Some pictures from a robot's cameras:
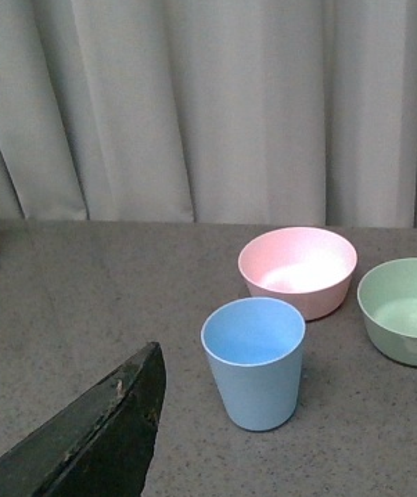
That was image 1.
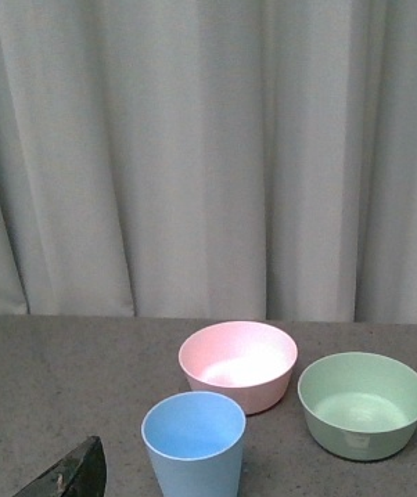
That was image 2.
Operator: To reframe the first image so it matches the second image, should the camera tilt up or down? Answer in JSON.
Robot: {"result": "up"}
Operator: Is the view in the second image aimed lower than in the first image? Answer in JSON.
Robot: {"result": "no"}
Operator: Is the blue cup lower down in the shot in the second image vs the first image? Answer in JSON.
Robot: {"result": "yes"}
